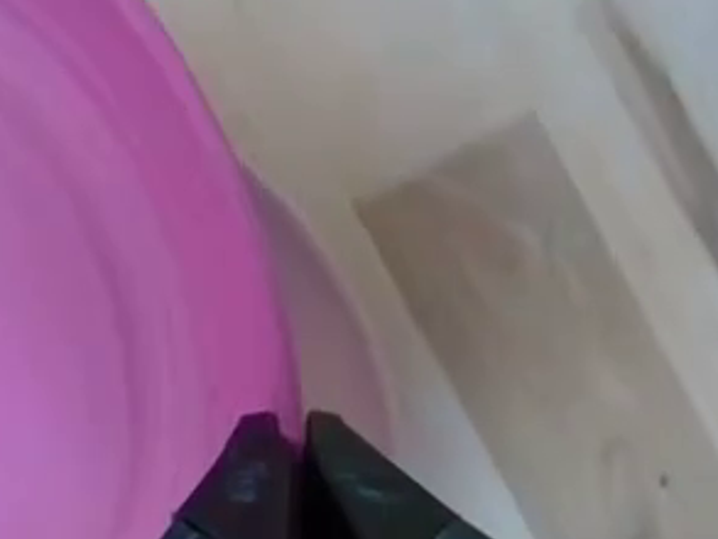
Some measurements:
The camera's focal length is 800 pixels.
From the viewpoint of this shot, is pixel 248,403 under 5 cm away?
(1) Yes
(2) No
2
Please identify which of pixel 359,358 and pixel 256,268 is nearest the camera.
(1) pixel 256,268
(2) pixel 359,358
1
depth from camera for pixel 557,496
(1) 9.2 cm
(2) 19.3 cm
(3) 4.4 cm
(4) 40.4 cm
2
What is the distance between the camera and pixel 395,434?
(1) 115.9 cm
(2) 63.9 cm
(3) 19.4 cm
(4) 35.2 cm
3
From the camera's viewpoint, is pixel 660,243 closer in than pixel 158,204?
(1) Yes
(2) No
2
How far is it from pixel 395,434 over to pixel 660,243?
(1) 23.7 cm
(2) 15.9 cm
(3) 7.2 cm
(4) 10.7 cm
3
How far would I have to move to get from pixel 359,358 to pixel 158,204 in a straight line?
(1) 4.3 cm
(2) 8.1 cm
2
